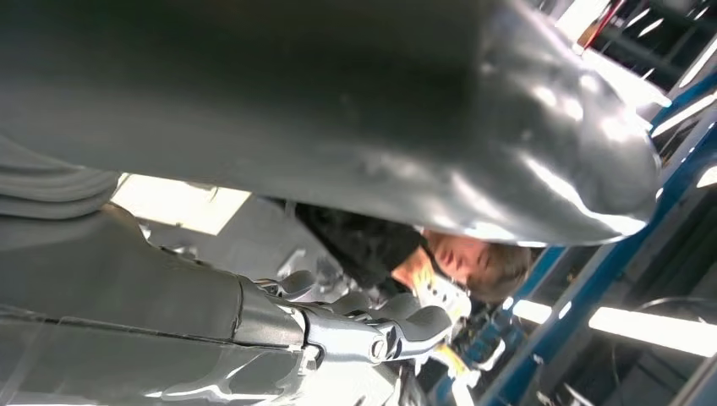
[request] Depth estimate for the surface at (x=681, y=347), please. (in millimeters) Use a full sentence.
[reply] The surface at (x=681, y=347) appears at a camera distance of 2146 mm.
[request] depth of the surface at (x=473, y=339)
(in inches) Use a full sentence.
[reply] From the viewpoint of this photo, the surface at (x=473, y=339) is 80.4 in away.
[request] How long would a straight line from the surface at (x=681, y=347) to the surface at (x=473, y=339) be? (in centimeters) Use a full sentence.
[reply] The distance separating the surface at (x=681, y=347) and the surface at (x=473, y=339) is roughly 128.5 cm.
